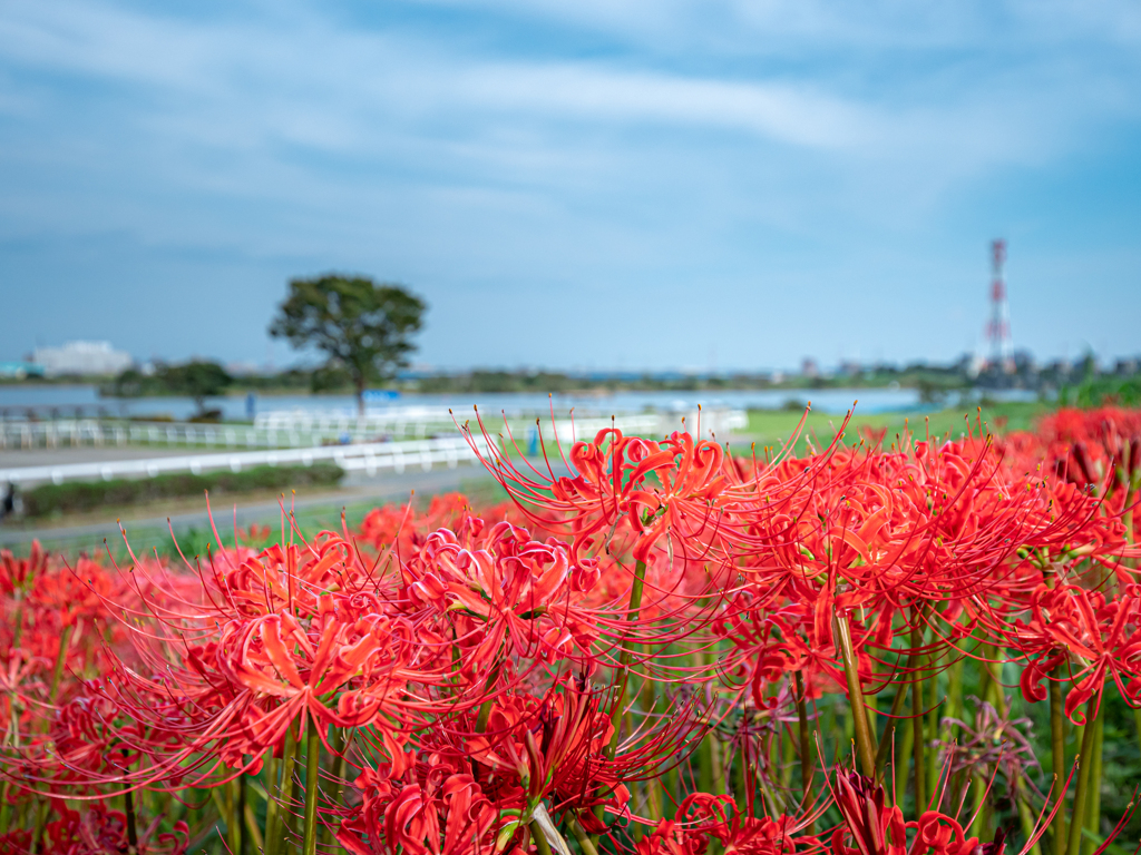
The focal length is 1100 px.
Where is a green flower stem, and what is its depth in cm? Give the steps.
Location: (622, 672)
Edge pixels: (595, 844), (640, 561)
Size in the image = sqrt((640 - 595)^2 + (844 - 561)^2) = 287 px
True size ≈ 18.0 cm
Depth = focal length * true size / size in the image = 1100 * 18.0 / 287 = 69.0 cm
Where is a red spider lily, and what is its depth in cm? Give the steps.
Location: (623, 489)
Edge pixels: (495, 478), (723, 487)
Size in the image = sqrt((723 - 495)^2 + (487 - 478)^2) = 228 px
True size ≈ 14.4 cm
Depth = focal length * true size / size in the image = 1100 * 14.4 / 228 = 69.5 cm
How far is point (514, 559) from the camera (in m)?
0.652
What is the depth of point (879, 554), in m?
0.686
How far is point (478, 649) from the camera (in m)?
0.647
